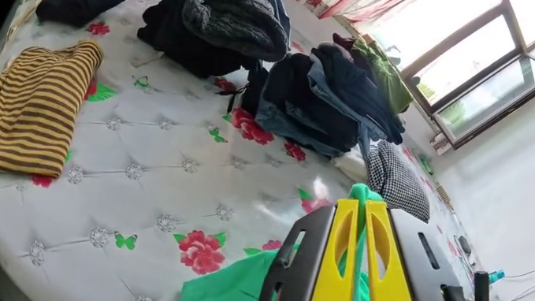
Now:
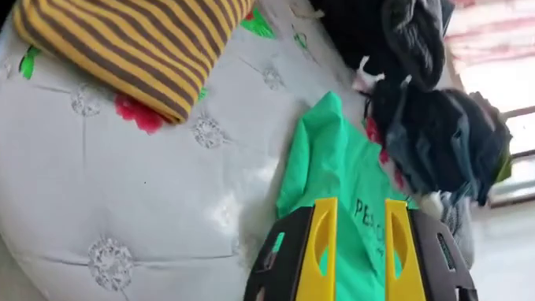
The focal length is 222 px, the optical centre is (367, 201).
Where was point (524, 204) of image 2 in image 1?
[488, 130]
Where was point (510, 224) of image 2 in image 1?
[485, 156]
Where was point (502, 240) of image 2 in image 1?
[483, 176]
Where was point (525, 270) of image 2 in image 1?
[519, 194]
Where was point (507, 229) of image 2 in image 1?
[483, 163]
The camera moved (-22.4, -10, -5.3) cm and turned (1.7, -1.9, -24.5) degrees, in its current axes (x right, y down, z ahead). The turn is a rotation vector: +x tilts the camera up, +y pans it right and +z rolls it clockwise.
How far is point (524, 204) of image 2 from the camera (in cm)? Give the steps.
Same point in image 1: (488, 130)
Lens distortion: too large to triangulate
Depth ~ 252.8 cm
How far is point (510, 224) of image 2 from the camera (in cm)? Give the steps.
Same point in image 1: (485, 156)
Lens distortion: too large to triangulate
Depth ~ 250.8 cm
